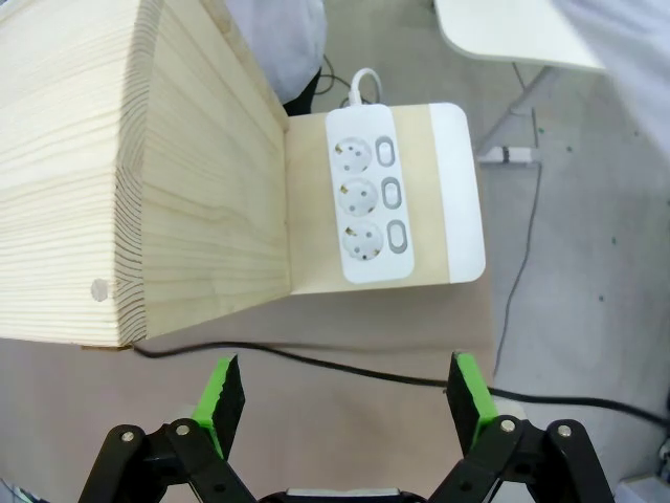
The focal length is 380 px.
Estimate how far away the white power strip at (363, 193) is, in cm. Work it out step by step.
True size ≈ 6.8 cm
Endpoints: (334, 197), (404, 189)
Size in pixels = √((404 − 334)² + (197 − 189)²) = 70 px
Distance = focal length × true size / size in pixels = 380 × 6.8 / 70 = 36.9 cm
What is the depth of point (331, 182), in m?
0.40
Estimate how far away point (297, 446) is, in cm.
44.5
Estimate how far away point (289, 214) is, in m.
0.41
